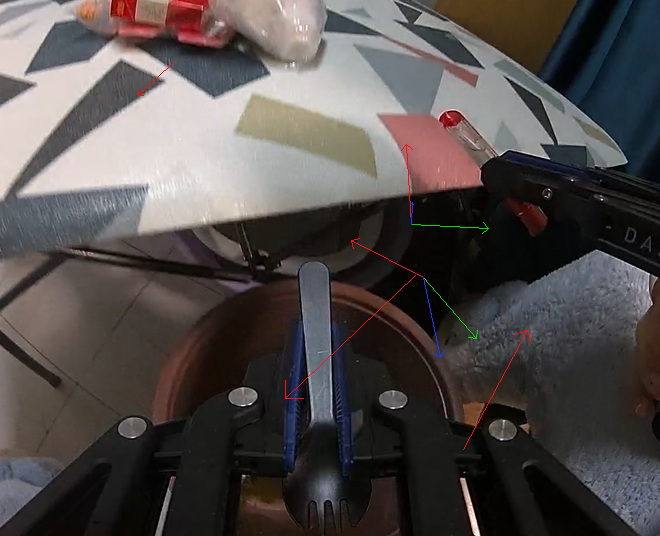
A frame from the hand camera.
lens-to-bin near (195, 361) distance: 28.2 centimetres.
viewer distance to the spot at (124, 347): 56.6 centimetres.
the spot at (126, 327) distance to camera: 58.6 centimetres.
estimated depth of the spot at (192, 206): 16.4 centimetres.
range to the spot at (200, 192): 16.7 centimetres.
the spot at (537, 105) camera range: 37.1 centimetres.
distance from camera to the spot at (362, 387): 8.7 centimetres.
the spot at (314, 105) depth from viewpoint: 23.0 centimetres.
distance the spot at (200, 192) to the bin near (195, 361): 17.1 centimetres.
